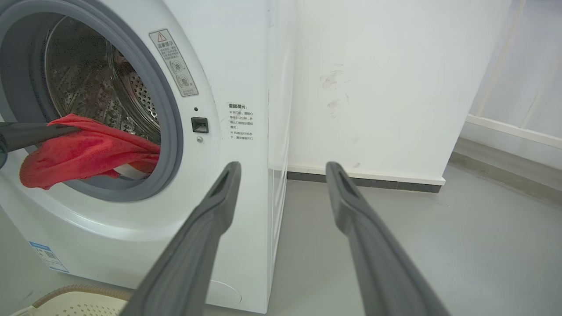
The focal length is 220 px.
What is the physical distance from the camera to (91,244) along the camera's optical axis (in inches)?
17.93

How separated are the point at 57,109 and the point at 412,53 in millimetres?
1007

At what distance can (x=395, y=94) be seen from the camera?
31.81 inches

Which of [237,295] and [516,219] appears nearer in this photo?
[237,295]

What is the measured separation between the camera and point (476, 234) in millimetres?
762

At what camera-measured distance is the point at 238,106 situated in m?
0.264

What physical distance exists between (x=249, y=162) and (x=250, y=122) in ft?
0.192

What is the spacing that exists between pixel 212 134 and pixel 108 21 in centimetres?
18.0

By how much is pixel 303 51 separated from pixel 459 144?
117.2cm

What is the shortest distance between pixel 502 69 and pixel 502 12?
64.8cm

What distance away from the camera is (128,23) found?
9.94 inches

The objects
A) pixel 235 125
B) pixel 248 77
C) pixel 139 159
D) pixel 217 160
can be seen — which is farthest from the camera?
pixel 139 159

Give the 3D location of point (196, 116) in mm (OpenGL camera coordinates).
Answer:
(-115, 54, -299)

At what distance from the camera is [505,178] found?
106.5 centimetres

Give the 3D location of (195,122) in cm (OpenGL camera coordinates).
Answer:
(-11.8, 4.6, -30.3)

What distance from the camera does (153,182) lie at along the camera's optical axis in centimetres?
36.5

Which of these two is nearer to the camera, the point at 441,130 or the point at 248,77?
the point at 248,77

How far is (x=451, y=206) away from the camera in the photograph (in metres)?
0.890

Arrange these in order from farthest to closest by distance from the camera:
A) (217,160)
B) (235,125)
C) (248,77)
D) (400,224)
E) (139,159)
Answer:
(400,224) → (139,159) → (217,160) → (235,125) → (248,77)

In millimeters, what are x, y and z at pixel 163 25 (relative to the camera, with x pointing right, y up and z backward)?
(-135, 151, -248)

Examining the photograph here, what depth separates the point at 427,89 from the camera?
0.786 meters

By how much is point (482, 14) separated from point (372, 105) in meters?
0.436

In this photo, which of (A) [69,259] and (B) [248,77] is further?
(A) [69,259]
